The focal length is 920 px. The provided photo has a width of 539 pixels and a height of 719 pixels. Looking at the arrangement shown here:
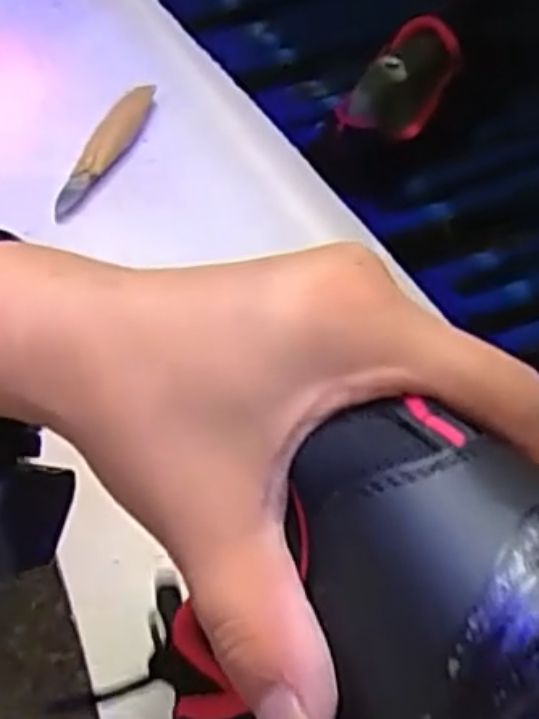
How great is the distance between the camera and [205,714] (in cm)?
25.5

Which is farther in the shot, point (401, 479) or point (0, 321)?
point (0, 321)

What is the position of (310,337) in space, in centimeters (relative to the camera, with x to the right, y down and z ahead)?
(0.9, -0.5, 21.9)

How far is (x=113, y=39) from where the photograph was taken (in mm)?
839

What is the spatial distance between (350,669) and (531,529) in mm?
46

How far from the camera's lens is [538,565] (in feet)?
0.625

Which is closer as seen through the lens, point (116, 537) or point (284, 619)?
point (284, 619)

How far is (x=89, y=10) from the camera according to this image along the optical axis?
0.877 metres

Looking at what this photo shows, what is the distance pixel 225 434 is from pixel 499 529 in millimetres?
62

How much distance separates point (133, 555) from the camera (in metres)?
0.474

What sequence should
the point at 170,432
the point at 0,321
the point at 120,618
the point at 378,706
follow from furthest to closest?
the point at 120,618, the point at 0,321, the point at 170,432, the point at 378,706

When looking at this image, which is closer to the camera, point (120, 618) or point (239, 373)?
point (239, 373)

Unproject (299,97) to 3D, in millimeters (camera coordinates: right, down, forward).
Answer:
(27, -258, 902)

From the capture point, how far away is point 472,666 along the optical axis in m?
0.184

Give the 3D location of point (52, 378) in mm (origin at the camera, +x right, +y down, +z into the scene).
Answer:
(-57, 5, 236)

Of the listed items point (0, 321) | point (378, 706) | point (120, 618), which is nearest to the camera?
point (378, 706)

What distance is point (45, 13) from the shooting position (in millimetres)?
868

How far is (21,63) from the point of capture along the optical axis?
820mm

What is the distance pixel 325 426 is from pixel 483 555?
0.149ft

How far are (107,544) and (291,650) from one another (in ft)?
0.947

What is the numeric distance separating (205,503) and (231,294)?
5.3cm

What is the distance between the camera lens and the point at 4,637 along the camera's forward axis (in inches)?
49.97

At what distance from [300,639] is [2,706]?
3.702 feet
